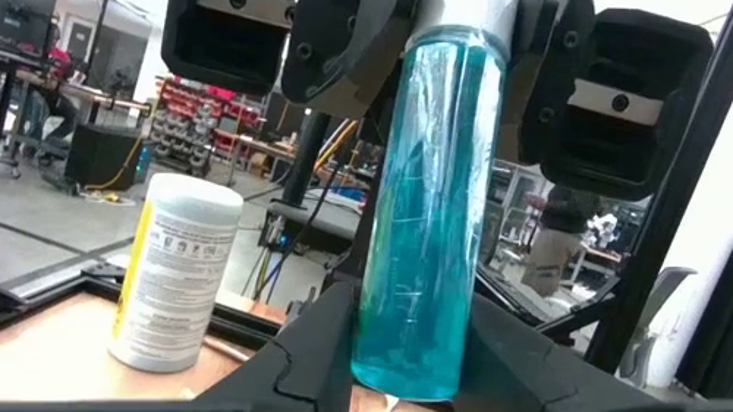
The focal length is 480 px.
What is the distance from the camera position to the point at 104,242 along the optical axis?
2.921m

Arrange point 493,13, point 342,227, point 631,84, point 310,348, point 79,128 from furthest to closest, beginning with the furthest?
point 79,128 > point 342,227 > point 631,84 > point 493,13 > point 310,348

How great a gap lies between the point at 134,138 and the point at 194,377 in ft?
12.144

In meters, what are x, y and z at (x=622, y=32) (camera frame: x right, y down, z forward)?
(0.095, -0.064, 0.179)

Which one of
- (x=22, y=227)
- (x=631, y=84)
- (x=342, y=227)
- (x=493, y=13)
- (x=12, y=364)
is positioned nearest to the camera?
(x=493, y=13)

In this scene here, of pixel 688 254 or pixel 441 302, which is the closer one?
pixel 441 302

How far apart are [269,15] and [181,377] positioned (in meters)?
0.461

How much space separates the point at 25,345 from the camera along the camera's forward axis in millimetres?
473

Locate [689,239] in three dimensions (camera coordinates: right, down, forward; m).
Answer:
(2.427, 0.256, 3.602)

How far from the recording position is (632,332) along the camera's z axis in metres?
0.604

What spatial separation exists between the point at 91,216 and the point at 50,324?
3167 millimetres

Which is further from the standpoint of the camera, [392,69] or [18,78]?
[18,78]

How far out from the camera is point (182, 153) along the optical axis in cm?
454.2

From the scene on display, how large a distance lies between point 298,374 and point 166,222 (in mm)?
471

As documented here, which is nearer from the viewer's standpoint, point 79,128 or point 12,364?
point 12,364

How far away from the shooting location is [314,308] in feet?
0.296

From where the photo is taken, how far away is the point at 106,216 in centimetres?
337.6

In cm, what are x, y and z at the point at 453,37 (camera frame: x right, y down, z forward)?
(1.7, -3.4, 9.7)

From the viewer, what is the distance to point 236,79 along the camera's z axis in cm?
17.5

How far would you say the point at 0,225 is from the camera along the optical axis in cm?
264.1

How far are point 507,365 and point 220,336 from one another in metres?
0.633

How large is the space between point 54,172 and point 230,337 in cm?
379.5

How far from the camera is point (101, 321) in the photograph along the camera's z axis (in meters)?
0.570
